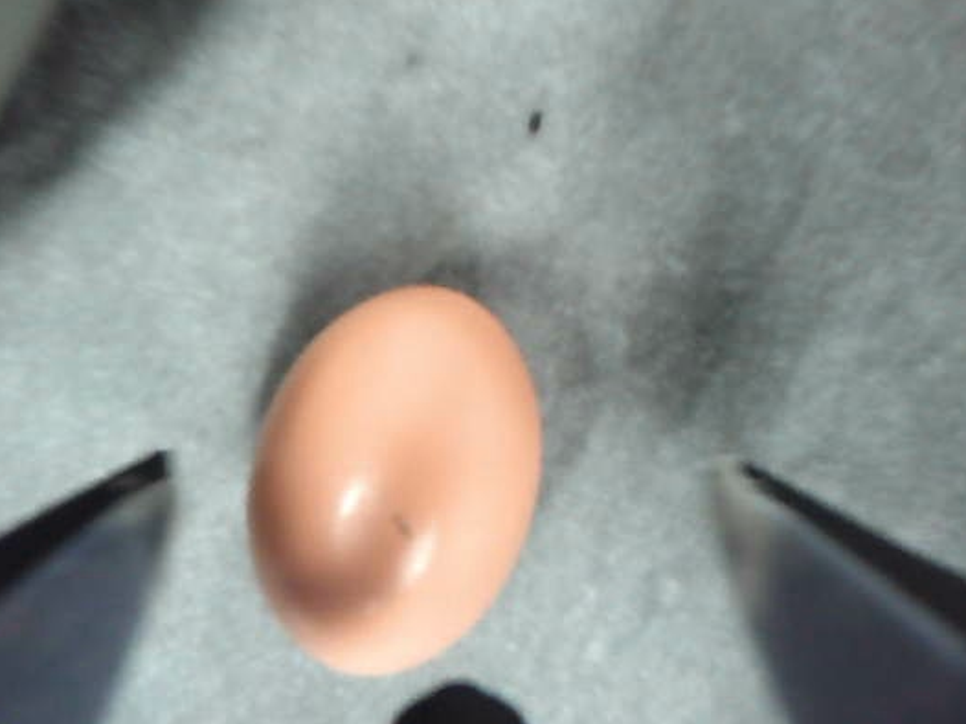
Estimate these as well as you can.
Before approaching the grey table cover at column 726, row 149, how far must I move horizontally and vertically to be lined up (inches)? Reply in plain English.

Centering the claw on the grey table cover means moving it 1.9 inches right and 1.8 inches up.

Going 2 inches along the direction the fingers point: short of the grey table cover still? Write 1 for yes and 0 for no.

0

you're the gripper. is the egg less than 0.3 inches from your fingertips? Write 1 for yes and 0 for no.

0

